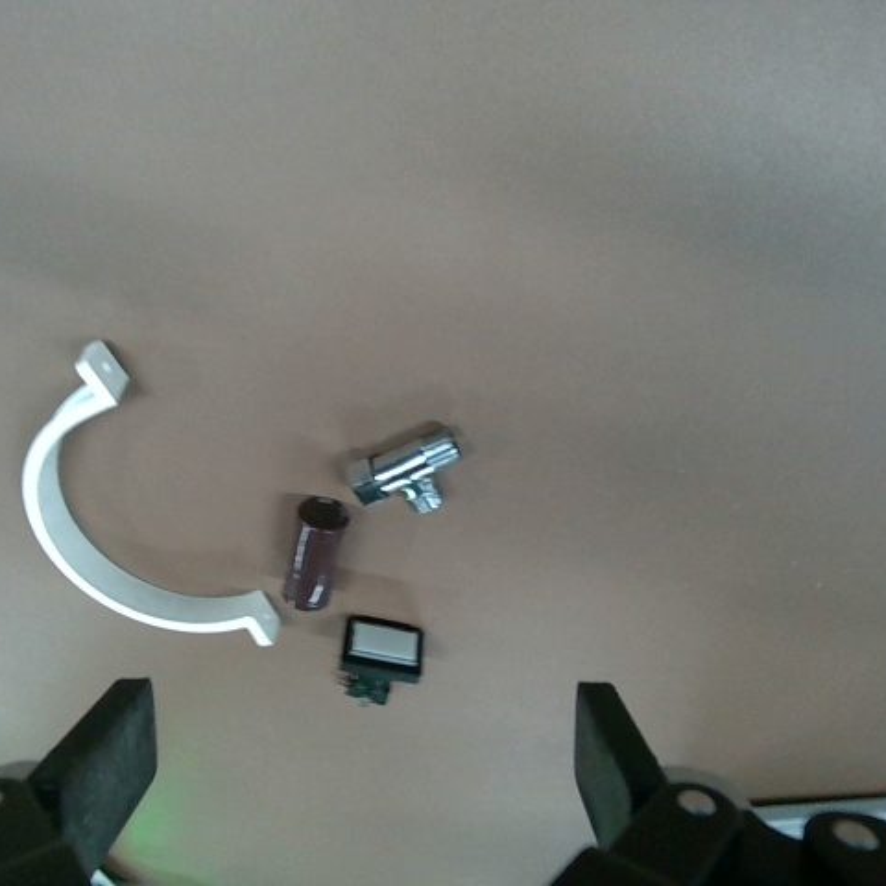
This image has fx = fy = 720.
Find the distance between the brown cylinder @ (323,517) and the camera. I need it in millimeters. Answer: It's 389 mm away.
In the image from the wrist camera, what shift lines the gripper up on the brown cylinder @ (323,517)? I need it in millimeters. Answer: 37 mm to the left and 6 mm up, then it's aligned.
